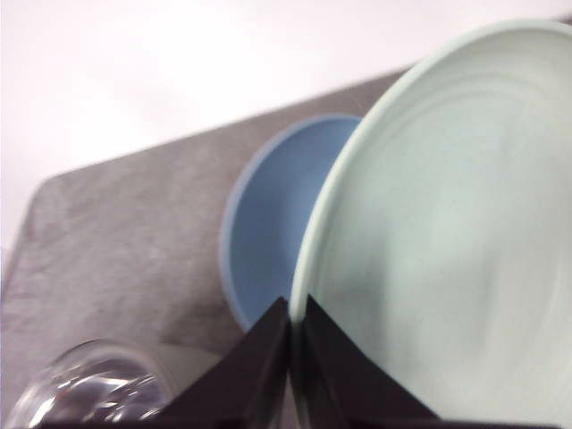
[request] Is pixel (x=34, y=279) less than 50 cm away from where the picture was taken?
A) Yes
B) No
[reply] B
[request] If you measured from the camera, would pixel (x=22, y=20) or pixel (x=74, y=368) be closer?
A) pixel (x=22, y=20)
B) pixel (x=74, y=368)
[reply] B
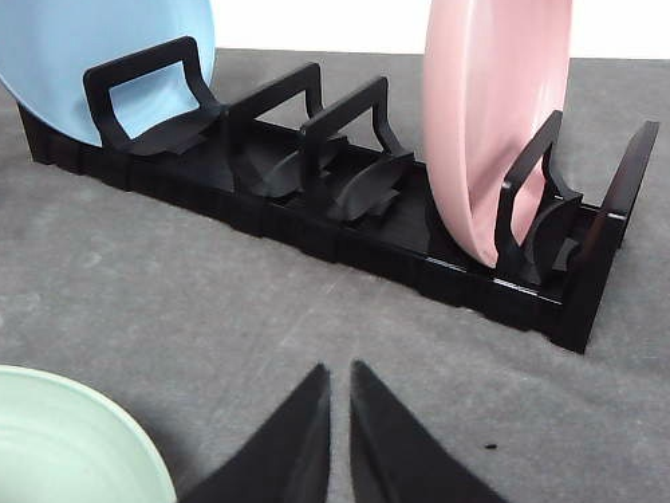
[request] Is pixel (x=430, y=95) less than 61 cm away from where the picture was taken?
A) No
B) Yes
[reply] B
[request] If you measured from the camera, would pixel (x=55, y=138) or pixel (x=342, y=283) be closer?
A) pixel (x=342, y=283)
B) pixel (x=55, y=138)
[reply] A
